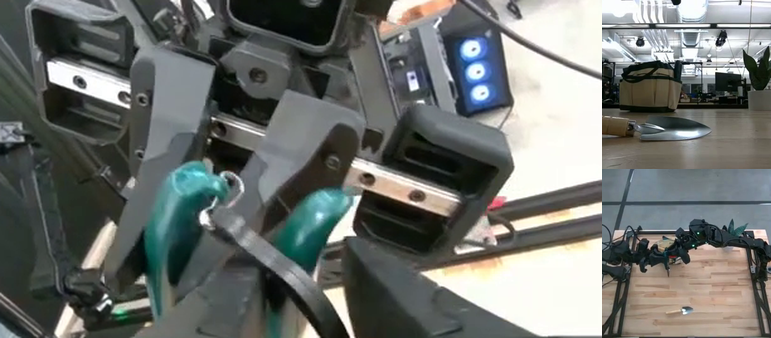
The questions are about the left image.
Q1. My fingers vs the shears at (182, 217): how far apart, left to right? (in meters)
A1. Maybe 0.034 meters left.

